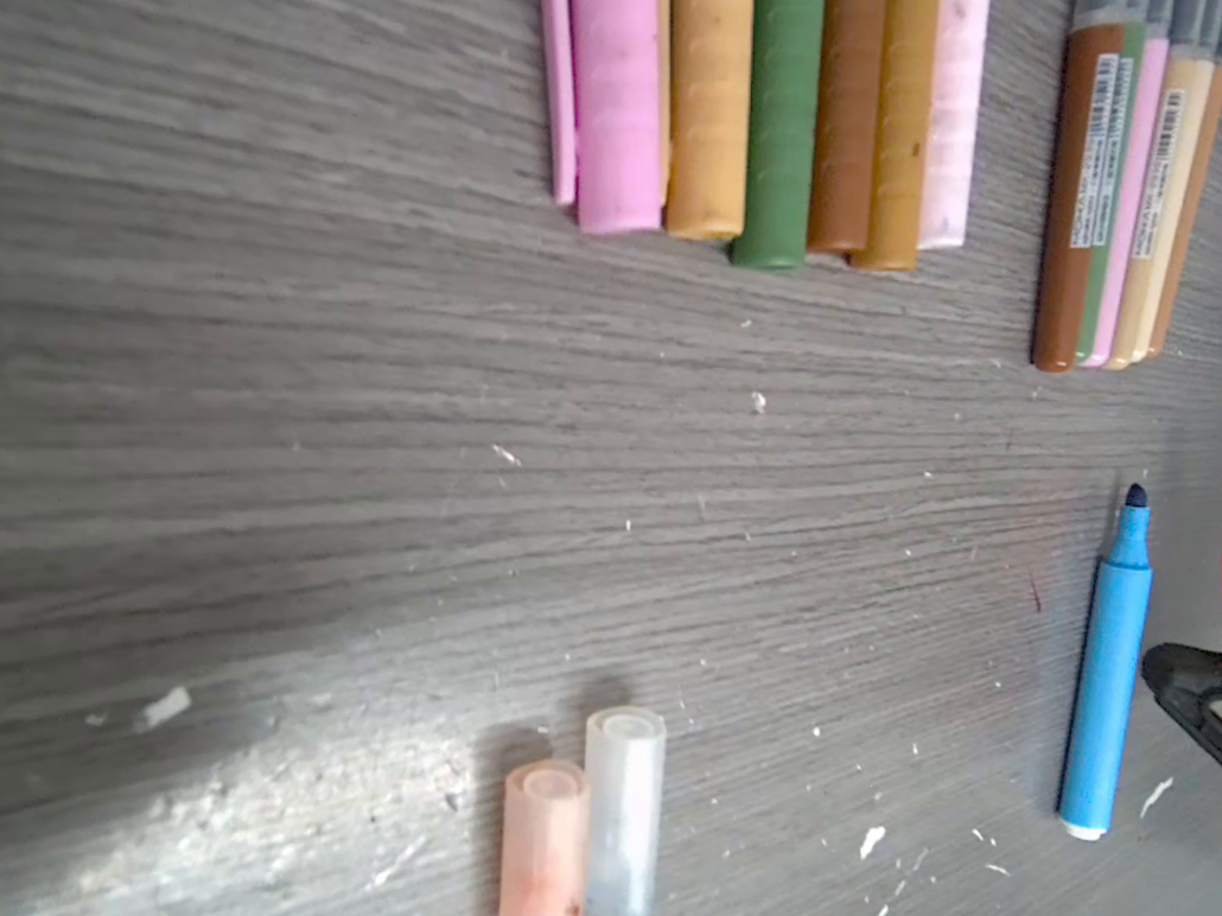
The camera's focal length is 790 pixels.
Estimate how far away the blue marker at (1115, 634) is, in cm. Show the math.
True size ≈ 12.1 cm
Edge pixels: (1082, 837), (1140, 486)
Size in the image = √((1140 − 1082)² + (837 − 486)²) = 356 px
Distance from the camera = focal length × true size ÷ size in the image = 790 × 12.1 ÷ 356 = 26.9 cm
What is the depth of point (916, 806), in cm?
23.8
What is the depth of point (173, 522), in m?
0.106
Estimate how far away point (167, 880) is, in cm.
11.5
